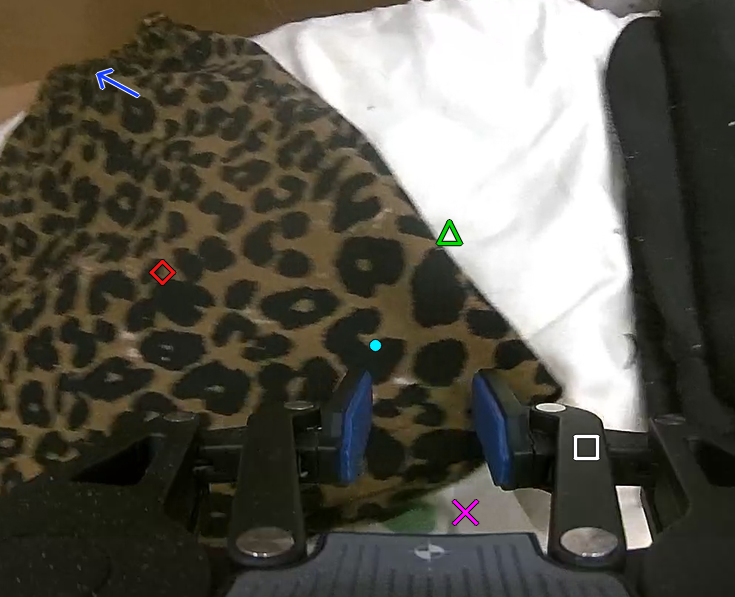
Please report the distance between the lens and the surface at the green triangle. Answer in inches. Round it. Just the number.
8
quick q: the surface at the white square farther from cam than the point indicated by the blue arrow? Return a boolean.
false
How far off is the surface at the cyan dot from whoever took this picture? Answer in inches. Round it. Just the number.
7
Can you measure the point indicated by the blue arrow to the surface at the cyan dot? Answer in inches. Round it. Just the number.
11
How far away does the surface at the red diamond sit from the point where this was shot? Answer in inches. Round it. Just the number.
9
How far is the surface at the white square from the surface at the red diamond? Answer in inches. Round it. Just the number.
8
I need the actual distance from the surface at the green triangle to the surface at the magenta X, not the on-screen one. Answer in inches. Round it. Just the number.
4
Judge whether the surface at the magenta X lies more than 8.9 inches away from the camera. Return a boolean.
false
